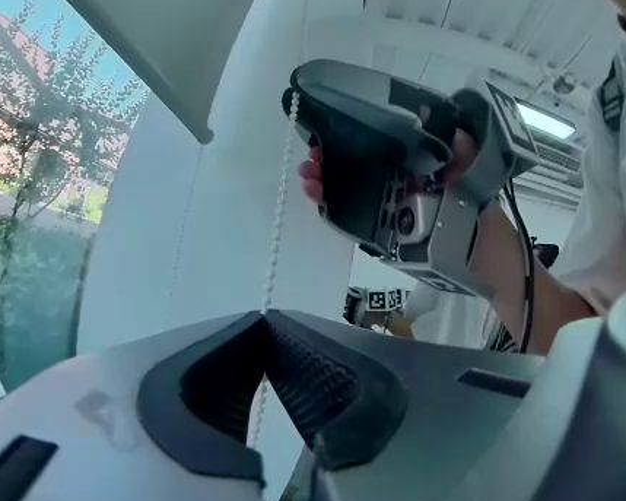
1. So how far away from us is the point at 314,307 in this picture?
about 268 millimetres
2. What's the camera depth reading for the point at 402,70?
about 1568 millimetres
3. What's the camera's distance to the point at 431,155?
about 132 millimetres
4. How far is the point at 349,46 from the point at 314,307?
about 421 millimetres
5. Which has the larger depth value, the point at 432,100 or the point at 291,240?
the point at 291,240
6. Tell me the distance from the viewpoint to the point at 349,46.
about 290 millimetres
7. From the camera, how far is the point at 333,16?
about 292 millimetres
